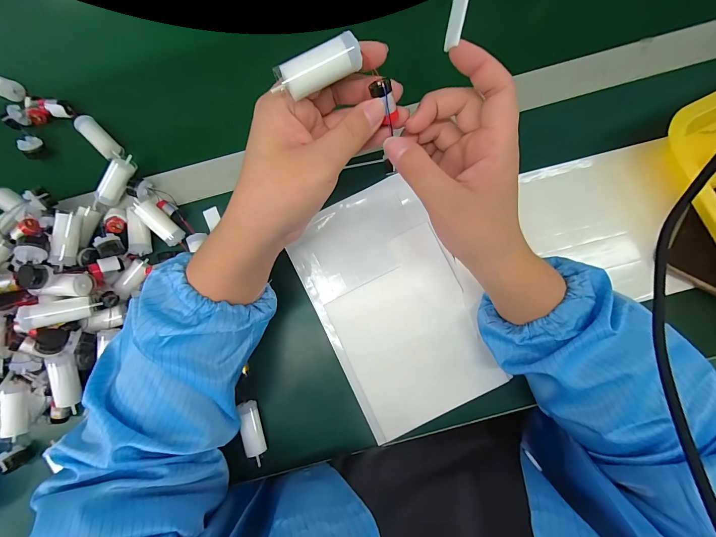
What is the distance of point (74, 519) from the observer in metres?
0.192

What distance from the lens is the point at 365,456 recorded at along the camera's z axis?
0.319 m

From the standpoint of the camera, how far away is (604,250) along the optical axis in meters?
0.329

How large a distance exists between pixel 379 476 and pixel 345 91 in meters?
0.320

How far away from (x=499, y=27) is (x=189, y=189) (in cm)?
125.1

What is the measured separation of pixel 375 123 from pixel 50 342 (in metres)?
0.330

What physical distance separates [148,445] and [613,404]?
342 mm

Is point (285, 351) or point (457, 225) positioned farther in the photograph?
point (285, 351)

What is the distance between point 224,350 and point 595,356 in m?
0.284

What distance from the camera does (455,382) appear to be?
1.062 feet

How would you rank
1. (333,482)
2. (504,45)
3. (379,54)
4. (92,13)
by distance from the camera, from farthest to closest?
(504,45)
(92,13)
(333,482)
(379,54)

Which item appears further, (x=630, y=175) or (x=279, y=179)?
(x=630, y=175)

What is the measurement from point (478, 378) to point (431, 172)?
212 millimetres

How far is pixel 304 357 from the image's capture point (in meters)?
0.336

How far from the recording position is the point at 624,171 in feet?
1.073

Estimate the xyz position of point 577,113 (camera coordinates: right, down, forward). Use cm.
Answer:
(25.8, -18.2, 38.4)

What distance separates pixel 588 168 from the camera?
13.42 inches

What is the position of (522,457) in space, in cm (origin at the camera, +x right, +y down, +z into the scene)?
(15.3, 17.6, 30.4)

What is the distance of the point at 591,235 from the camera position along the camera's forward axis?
33.6cm

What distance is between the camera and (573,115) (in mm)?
386

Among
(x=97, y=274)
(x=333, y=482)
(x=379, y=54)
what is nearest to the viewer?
(x=379, y=54)

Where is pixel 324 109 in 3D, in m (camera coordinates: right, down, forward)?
(-0.024, -0.117, 0.239)

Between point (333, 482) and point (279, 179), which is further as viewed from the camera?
point (333, 482)
